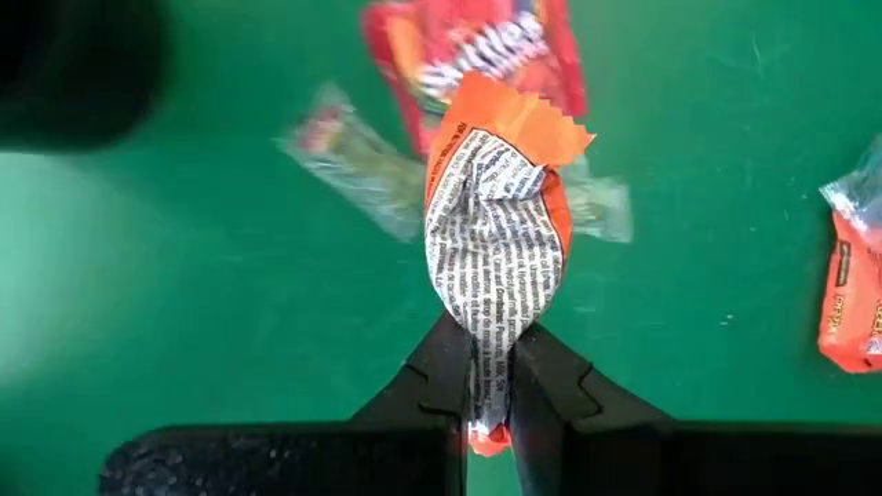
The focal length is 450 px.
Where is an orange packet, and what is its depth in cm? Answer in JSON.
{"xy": [506, 138], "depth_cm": 9.1}
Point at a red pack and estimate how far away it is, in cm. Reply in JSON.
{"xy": [436, 39], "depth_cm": 21.1}
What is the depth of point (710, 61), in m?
0.223
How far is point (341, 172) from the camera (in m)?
0.223
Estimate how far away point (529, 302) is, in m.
0.091
